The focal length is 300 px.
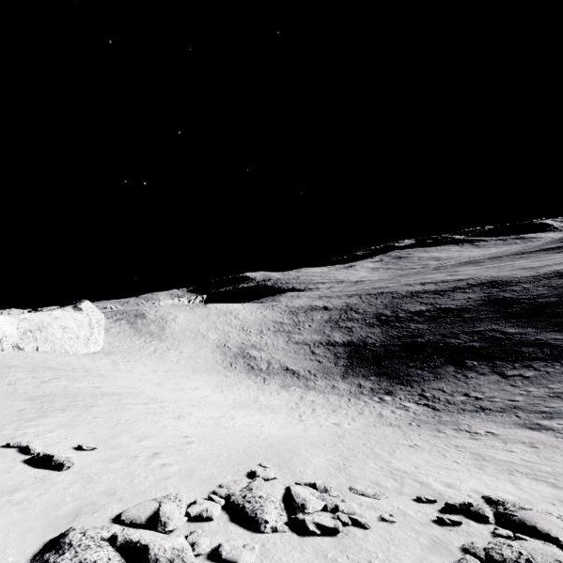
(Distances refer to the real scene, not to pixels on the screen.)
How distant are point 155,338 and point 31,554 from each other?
5416 cm

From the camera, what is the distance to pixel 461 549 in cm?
817

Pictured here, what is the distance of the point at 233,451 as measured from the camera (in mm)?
14550

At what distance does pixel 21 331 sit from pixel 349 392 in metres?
40.7

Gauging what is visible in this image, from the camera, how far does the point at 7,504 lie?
753 cm

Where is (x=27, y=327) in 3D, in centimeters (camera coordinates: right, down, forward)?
(-3024, 560, 3530)

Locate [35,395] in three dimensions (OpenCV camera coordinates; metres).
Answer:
(-14.06, 6.54, 16.97)

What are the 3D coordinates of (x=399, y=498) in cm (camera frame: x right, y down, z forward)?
(444, 822, 1154)

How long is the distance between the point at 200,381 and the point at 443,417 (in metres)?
28.9

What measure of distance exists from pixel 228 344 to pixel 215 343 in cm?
261

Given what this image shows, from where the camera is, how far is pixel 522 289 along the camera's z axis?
6319cm

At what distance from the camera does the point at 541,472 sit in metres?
14.6

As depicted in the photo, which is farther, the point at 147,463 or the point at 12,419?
the point at 12,419

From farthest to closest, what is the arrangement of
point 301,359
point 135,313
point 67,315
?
1. point 135,313
2. point 301,359
3. point 67,315

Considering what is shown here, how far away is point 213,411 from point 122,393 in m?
6.73

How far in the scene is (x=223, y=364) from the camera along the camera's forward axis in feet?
168

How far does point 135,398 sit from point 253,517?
1560cm

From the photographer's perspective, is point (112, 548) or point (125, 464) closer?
point (112, 548)

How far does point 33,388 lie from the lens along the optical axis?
18294 millimetres

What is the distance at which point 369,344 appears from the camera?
186 feet

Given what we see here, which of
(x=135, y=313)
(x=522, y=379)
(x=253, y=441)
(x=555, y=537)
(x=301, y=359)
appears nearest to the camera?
(x=555, y=537)

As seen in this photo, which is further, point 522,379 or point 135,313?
point 135,313

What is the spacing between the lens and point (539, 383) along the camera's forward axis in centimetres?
2977
